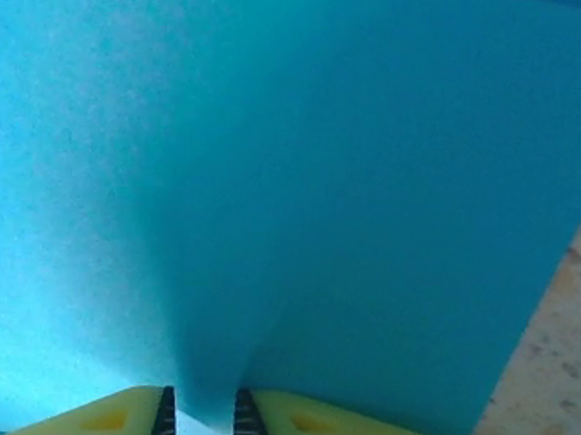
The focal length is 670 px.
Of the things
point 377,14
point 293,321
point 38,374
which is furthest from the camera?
point 38,374

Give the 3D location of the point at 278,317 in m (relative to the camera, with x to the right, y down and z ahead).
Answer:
(-0.002, 0.012, 0.083)

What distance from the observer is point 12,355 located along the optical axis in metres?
0.105

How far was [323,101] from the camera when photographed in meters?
0.068

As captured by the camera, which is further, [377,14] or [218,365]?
[218,365]

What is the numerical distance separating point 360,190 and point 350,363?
2.3 centimetres

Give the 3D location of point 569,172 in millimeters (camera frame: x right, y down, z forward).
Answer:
(25, -4, 64)

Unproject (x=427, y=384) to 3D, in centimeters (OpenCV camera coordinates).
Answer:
(1.5, 1.9, 8.1)

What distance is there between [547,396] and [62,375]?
0.224 feet

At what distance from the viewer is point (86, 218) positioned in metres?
0.085

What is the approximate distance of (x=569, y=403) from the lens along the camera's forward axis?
0.076 meters

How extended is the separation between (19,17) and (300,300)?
0.046 m

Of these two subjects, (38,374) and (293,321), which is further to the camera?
(38,374)

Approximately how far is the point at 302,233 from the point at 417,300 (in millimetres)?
14

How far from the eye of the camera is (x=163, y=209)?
0.080 metres

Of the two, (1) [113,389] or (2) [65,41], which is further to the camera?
(1) [113,389]

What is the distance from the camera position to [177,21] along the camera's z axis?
0.221 feet

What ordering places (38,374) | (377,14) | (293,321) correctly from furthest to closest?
(38,374), (293,321), (377,14)

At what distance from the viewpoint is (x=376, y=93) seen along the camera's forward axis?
0.216 feet

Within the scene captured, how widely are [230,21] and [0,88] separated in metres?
0.032

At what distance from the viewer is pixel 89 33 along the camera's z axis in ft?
0.232

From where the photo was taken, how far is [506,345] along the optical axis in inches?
2.97
